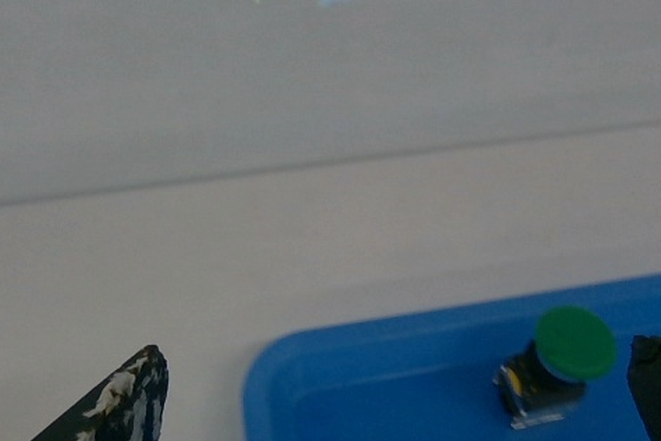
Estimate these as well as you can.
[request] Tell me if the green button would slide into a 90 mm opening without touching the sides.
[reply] yes
